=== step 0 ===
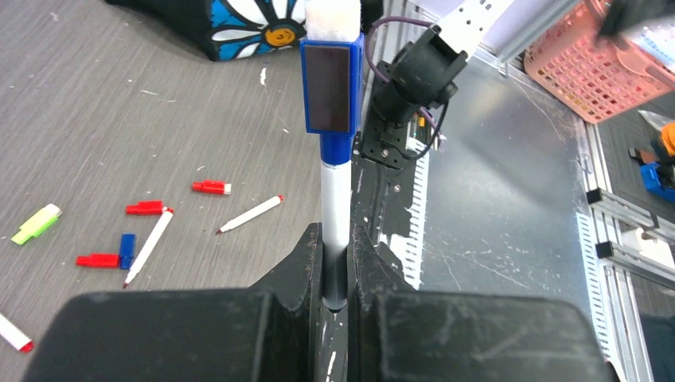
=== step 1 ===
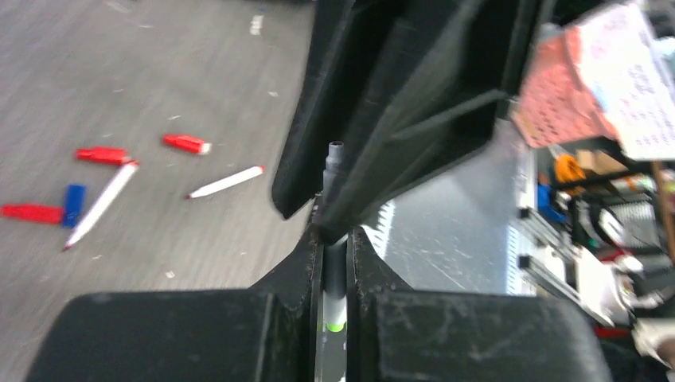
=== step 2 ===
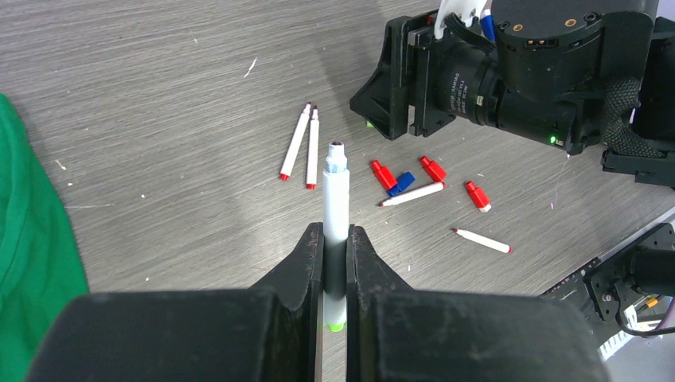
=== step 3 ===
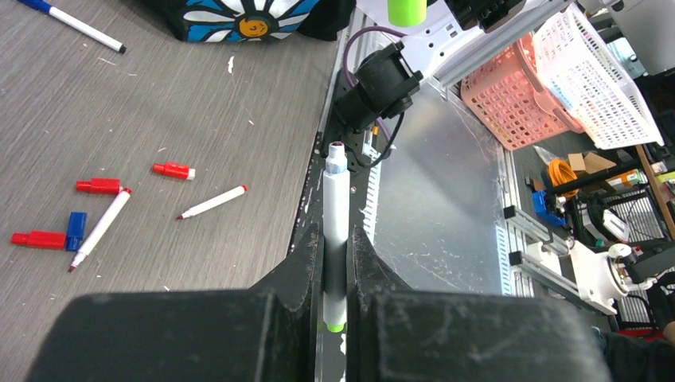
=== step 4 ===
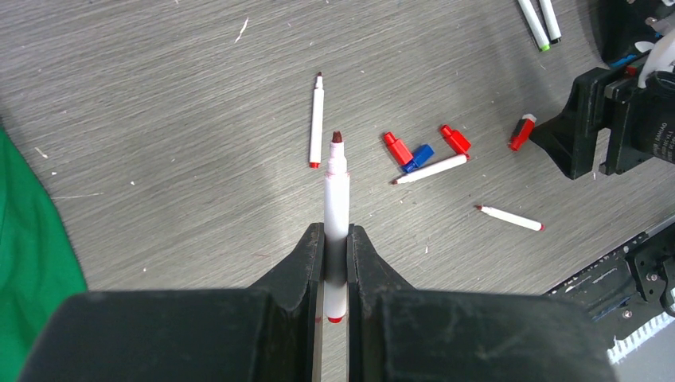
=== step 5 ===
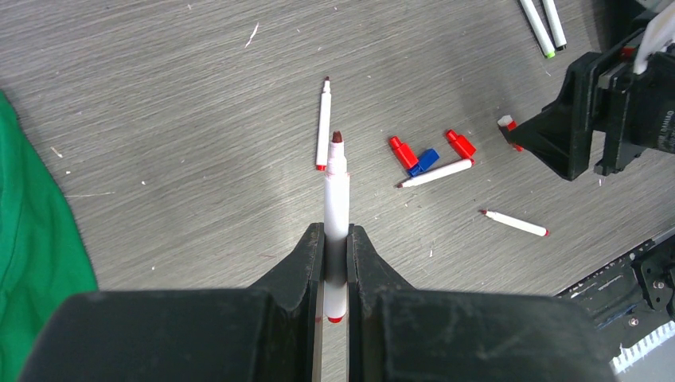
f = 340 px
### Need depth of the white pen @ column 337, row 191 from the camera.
11.8 cm

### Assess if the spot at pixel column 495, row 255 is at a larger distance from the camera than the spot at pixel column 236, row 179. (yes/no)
yes

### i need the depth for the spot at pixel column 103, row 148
27.9 cm

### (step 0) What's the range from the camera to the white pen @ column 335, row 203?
10.3 cm

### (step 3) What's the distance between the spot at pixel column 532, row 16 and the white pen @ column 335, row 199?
72.6 cm

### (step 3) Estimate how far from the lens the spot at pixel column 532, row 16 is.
64.2 cm

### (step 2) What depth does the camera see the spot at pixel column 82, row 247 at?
28.5 cm

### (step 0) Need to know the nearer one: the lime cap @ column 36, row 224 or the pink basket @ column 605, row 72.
the lime cap

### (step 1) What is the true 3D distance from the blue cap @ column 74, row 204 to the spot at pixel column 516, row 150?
86.6 cm

